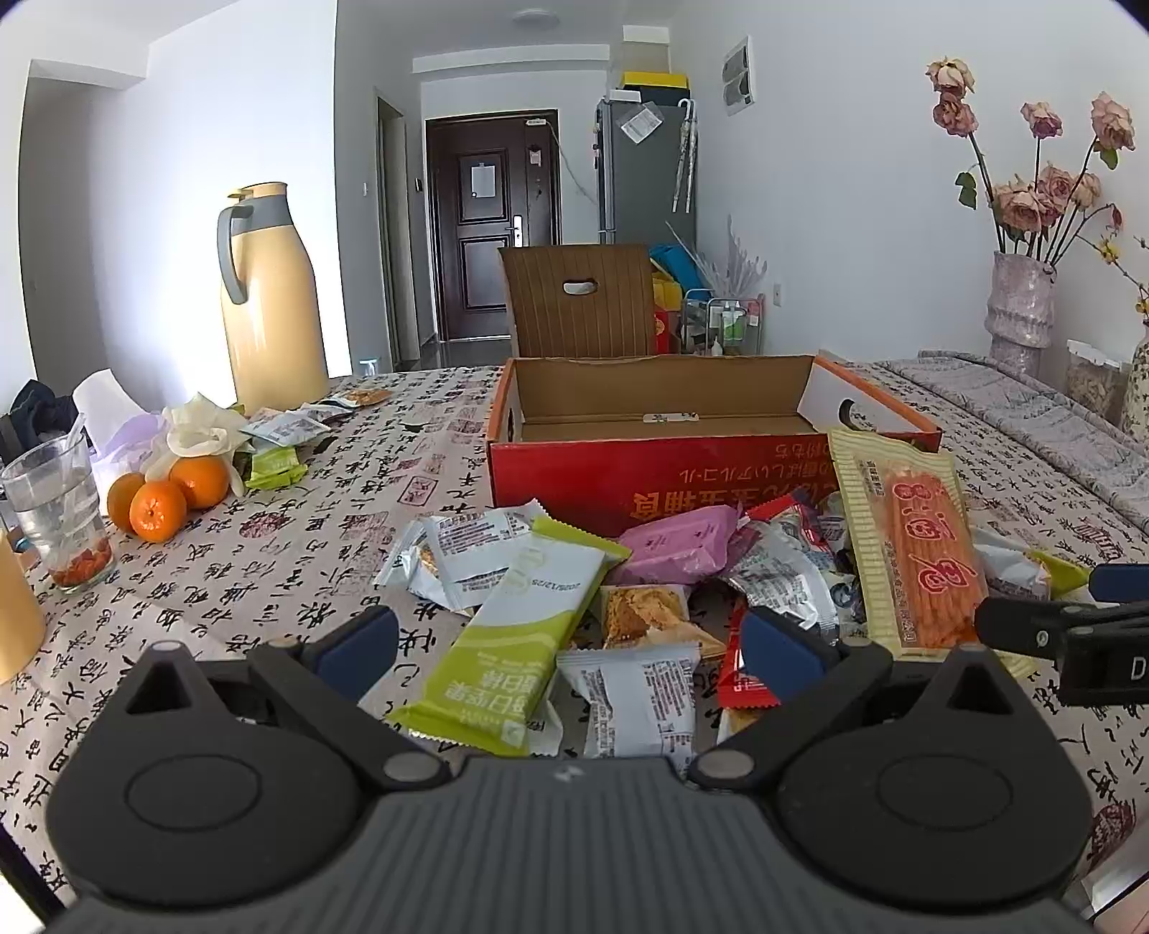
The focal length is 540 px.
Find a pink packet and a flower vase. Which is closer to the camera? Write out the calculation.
Pink packet: at (676, 549), depth ≈ 26.8 cm
Flower vase: at (1019, 319), depth ≈ 61.0 cm
Comparison: 26.8 < 61.0
Closer: pink packet
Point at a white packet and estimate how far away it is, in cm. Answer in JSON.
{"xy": [640, 692], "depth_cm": 20.2}
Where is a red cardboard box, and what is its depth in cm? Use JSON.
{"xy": [616, 445], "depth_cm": 31.5}
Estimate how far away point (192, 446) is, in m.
0.376
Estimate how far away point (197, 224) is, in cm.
220.5
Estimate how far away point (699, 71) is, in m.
2.320
